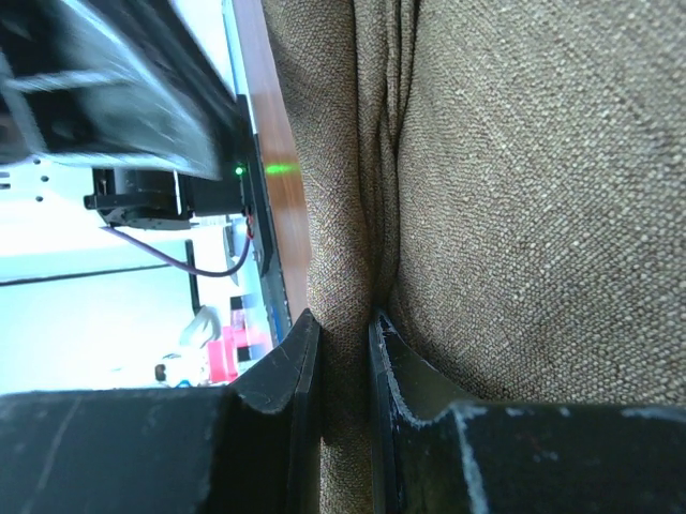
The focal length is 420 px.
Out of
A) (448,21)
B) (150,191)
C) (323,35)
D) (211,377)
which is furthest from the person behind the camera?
(211,377)

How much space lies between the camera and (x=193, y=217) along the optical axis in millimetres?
437

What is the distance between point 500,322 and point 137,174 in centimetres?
38.3

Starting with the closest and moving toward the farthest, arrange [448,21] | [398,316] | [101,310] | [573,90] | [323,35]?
[573,90] < [448,21] < [323,35] < [398,316] < [101,310]

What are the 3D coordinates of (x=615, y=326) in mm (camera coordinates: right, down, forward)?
(42, 10, 67)

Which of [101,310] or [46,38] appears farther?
[101,310]

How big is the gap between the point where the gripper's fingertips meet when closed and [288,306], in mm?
232

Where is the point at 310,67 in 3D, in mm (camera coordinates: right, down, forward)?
(-12, -56, 120)

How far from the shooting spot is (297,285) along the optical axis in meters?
0.320

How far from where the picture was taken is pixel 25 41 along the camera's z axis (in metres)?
0.125

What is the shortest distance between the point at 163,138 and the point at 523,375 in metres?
0.103

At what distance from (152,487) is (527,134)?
79 mm

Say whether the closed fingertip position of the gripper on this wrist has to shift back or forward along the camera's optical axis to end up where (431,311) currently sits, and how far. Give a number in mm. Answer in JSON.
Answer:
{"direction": "back", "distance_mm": 29}

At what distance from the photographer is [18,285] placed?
7.418 feet

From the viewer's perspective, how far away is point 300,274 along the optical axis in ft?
0.999

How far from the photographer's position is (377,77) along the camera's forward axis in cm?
11.8

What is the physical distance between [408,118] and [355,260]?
0.143 ft

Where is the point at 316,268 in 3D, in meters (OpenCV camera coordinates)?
(-0.010, 0.001, 0.126)

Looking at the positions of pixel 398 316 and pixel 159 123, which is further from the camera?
pixel 398 316

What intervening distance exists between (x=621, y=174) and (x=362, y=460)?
10.3 centimetres

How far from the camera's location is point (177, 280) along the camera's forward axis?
2.491 m

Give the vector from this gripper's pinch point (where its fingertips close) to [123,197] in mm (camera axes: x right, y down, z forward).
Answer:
(-205, -78, 230)

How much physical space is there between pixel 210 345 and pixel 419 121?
1087 millimetres

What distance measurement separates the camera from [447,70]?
3.90 inches

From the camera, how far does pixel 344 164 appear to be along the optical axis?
0.124 metres

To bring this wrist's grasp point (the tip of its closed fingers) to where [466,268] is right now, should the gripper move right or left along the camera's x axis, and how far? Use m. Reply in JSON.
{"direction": "right", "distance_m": 0.029}

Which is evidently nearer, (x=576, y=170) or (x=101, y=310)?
(x=576, y=170)
